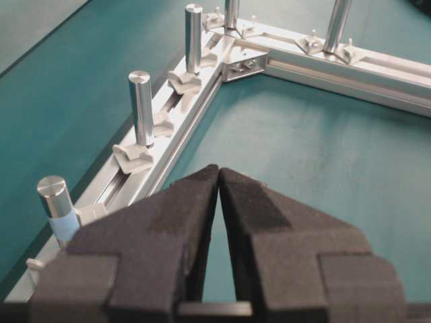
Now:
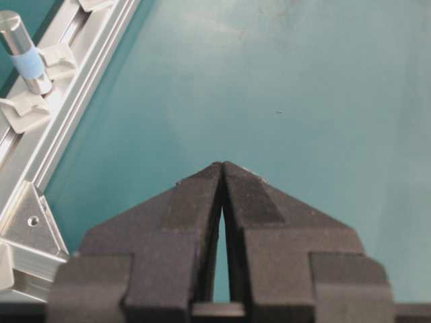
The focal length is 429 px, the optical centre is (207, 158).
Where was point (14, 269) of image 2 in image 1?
out of view
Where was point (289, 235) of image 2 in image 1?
on the gripper
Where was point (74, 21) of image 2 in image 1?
[112, 181]
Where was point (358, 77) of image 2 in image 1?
[395, 247]
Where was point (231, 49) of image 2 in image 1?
hidden
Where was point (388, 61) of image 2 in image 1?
[424, 231]
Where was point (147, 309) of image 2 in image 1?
on the gripper
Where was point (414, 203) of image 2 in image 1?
out of view
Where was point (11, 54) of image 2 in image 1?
[51, 216]
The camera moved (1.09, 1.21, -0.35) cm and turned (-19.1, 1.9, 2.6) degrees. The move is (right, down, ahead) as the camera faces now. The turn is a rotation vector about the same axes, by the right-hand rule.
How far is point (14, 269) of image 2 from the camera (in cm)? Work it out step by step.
Match in image 1: out of view, so can't triangulate
Estimated depth ≈ 19.9 cm
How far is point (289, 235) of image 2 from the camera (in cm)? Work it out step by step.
Match in image 1: it moves with the camera, so can't triangulate
Estimated depth ≈ 7.8 cm
